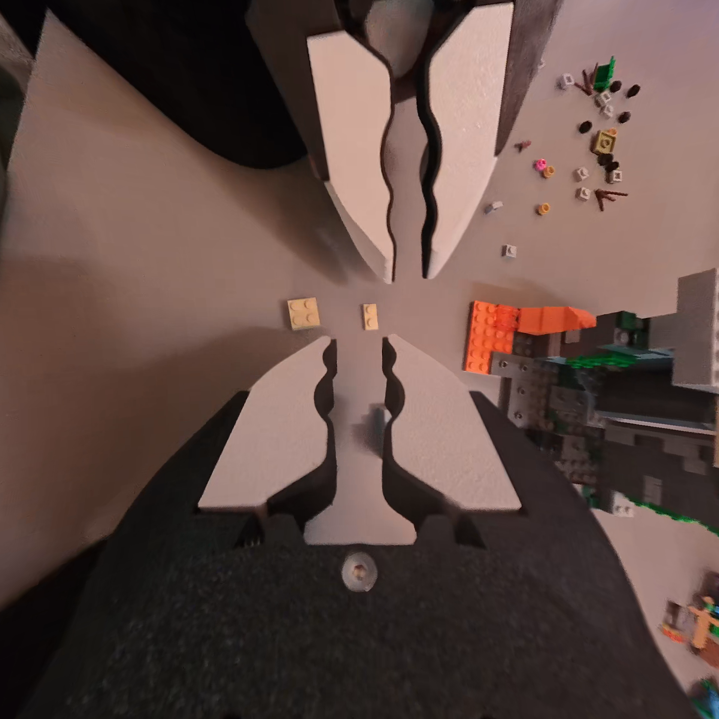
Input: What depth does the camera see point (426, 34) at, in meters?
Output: 0.111m
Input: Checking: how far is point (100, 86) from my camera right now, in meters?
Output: 0.165m
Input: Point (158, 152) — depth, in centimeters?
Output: 17.0cm
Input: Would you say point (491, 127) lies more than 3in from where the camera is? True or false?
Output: True
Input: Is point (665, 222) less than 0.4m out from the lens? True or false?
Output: True
